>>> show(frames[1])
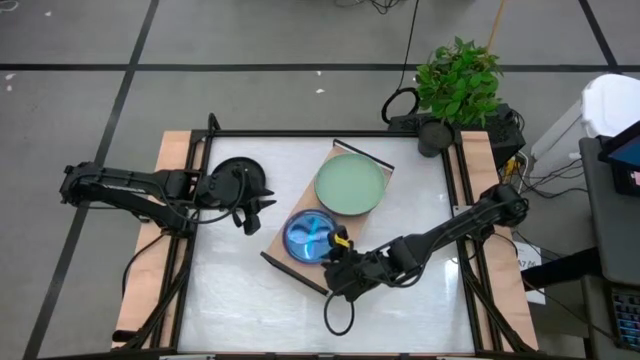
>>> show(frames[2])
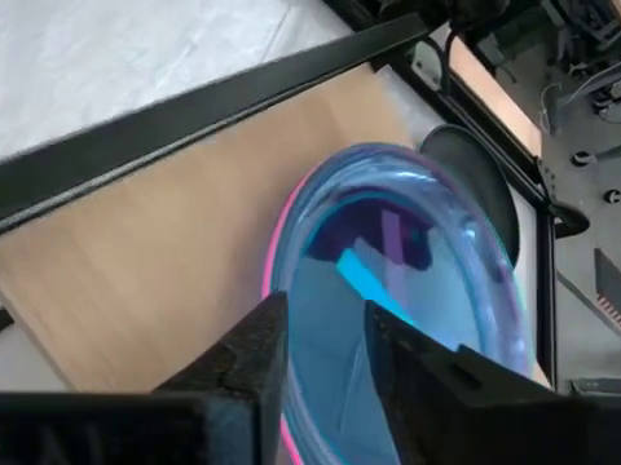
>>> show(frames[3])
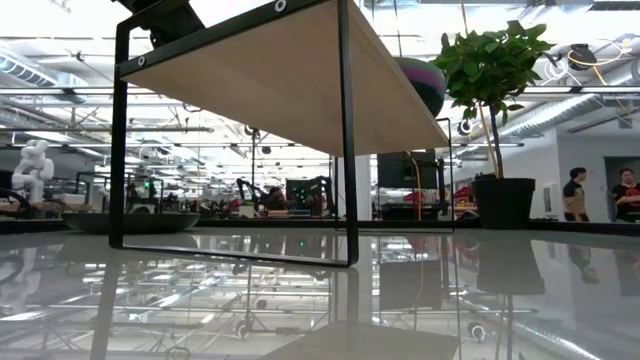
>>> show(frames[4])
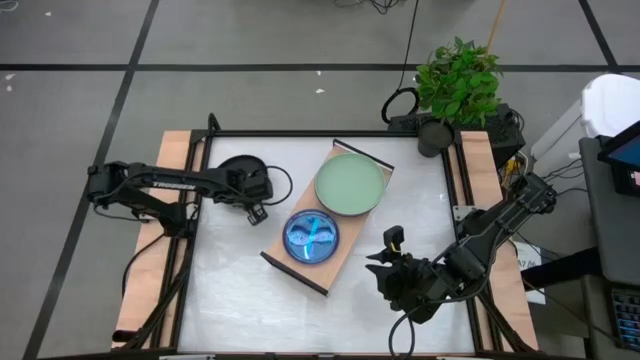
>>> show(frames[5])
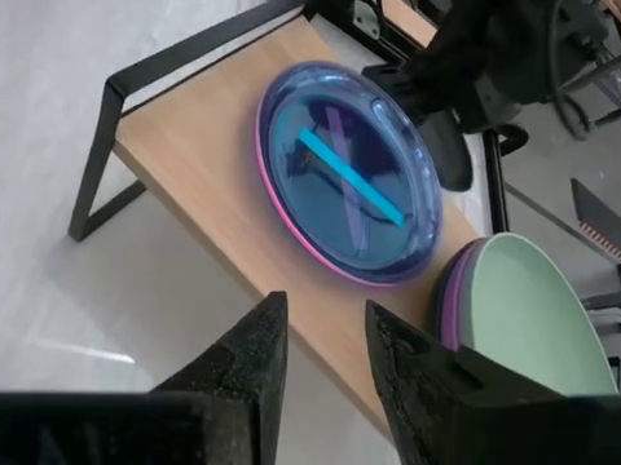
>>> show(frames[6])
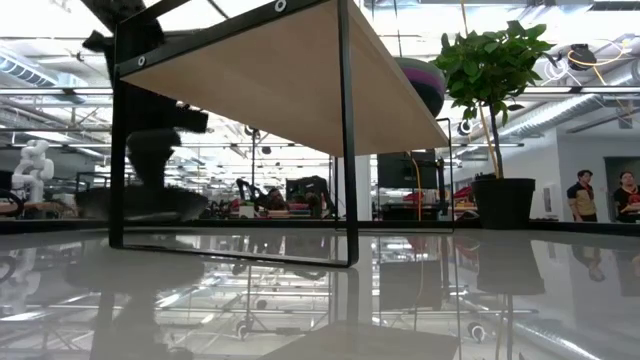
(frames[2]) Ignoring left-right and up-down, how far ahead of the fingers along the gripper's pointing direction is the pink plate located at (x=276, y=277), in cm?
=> 2.5 cm.
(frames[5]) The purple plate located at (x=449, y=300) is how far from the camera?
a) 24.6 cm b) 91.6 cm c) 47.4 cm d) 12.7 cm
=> a)
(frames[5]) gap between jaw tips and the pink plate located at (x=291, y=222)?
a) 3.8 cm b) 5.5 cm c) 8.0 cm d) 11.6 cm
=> d)
